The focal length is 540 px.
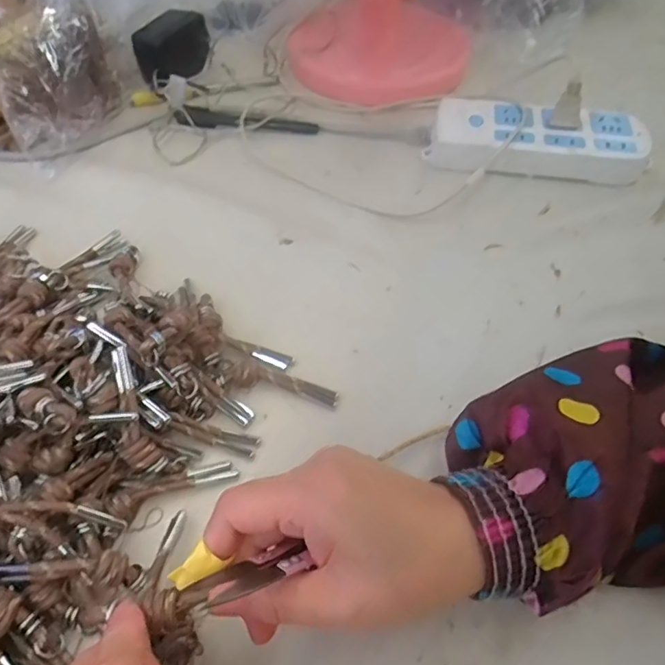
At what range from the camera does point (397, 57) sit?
62.0 centimetres

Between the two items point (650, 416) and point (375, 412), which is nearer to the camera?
point (650, 416)

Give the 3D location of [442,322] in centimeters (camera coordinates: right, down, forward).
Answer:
(7.9, -0.7, 38.6)

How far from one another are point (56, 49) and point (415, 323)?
378 millimetres

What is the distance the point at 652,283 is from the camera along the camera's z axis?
15.73 inches

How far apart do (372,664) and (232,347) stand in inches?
7.70

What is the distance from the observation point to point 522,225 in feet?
1.443

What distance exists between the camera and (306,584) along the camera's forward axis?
0.208 metres

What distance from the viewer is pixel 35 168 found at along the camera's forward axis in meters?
0.468

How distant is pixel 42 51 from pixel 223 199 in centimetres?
18.8

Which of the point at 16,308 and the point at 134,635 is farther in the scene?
the point at 16,308

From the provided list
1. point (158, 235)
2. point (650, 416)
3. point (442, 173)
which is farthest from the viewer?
point (442, 173)

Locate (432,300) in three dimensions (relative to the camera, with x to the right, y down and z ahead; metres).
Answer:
(0.074, -0.024, 0.400)

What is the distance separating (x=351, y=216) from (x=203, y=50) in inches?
10.67

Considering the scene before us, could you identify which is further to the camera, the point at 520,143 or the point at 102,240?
the point at 520,143

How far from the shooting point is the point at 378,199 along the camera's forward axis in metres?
0.460

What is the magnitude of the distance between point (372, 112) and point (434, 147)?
8.7 centimetres

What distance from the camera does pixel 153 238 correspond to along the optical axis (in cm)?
42.3

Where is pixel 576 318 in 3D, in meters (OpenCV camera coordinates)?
(0.174, -0.010, 0.383)

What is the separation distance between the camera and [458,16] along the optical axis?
25.36 inches

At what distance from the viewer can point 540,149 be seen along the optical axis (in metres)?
0.462

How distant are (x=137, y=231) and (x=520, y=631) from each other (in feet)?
1.217

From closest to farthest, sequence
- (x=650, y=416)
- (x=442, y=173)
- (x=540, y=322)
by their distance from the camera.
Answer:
1. (x=650, y=416)
2. (x=540, y=322)
3. (x=442, y=173)
